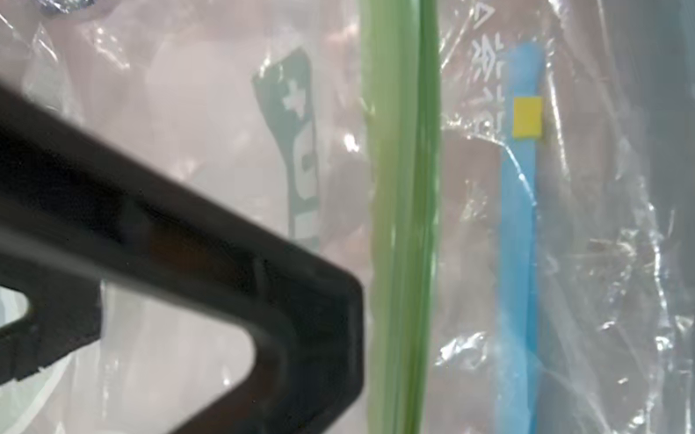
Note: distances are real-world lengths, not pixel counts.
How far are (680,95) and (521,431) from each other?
10.8 cm

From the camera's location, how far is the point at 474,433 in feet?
0.533

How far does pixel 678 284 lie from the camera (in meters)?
0.158

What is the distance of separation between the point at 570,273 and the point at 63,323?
13.5 cm

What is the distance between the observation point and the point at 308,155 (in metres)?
0.230

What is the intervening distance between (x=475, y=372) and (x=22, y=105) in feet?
0.483

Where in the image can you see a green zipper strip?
(401,261)

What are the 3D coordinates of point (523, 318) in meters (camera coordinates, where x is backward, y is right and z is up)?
(-0.172, 0.053, -0.029)

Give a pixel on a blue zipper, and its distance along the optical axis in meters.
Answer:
(515, 349), 0.169 meters

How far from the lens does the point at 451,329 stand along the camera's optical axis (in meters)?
0.179

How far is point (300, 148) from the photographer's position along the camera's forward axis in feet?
0.765

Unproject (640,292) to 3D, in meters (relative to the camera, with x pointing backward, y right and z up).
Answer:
(-0.161, 0.083, -0.020)

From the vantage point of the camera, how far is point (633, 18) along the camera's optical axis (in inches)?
7.91

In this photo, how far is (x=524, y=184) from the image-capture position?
191mm

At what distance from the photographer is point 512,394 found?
0.163 metres
